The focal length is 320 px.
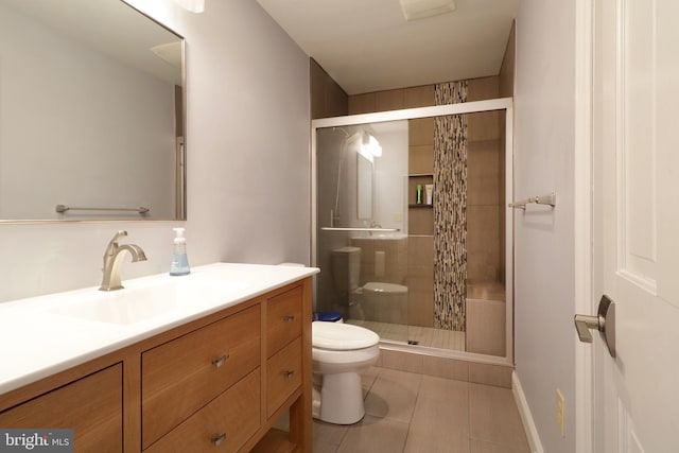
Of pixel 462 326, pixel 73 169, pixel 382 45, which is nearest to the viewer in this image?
pixel 73 169

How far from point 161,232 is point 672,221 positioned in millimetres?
1522

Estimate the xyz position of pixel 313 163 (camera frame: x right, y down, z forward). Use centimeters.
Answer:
(-22, -52, 270)

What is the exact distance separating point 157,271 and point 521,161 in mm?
2011

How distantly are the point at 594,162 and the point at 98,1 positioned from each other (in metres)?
1.65

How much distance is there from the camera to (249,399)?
1040 mm

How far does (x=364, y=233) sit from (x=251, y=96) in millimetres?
1291

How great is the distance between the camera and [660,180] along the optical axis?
0.45 meters

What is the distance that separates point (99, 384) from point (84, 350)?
93 mm

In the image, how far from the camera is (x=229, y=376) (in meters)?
0.96

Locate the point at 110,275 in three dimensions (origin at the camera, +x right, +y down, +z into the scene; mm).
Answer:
(-763, 163, 1081)

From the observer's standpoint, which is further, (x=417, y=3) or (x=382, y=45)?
(x=382, y=45)

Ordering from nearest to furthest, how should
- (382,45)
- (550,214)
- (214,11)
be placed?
(550,214) < (214,11) < (382,45)

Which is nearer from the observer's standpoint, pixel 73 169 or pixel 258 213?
pixel 73 169

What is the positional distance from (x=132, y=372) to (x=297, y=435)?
98 cm

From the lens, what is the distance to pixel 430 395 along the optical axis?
2.06m

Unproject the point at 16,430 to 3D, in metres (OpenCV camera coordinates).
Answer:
(-0.51, 0.32, 0.51)

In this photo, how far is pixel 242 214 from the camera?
1.85m

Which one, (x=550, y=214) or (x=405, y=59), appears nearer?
(x=550, y=214)

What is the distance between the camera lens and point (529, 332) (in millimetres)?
1673

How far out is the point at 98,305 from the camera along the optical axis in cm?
98

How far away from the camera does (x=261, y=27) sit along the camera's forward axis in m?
2.03

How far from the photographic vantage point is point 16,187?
3.09 feet
